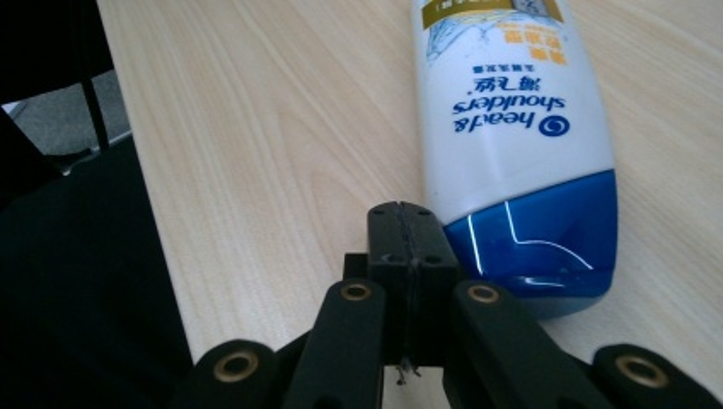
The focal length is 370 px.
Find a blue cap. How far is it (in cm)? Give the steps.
Pixel: (536, 242)
Opposite edges: (527, 195), (558, 297)
Span in pixels = √((558 - 527)² + (297 - 195)²) = 107 px
Real span ≈ 2.7 cm
Depth = focal length × real span / span in pixels = 370 × 2.7 / 107 = 9.3 cm
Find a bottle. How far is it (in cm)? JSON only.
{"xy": [520, 166], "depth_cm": 10.2}
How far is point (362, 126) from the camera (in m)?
0.160
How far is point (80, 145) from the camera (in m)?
1.205
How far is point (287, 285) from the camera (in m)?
0.133
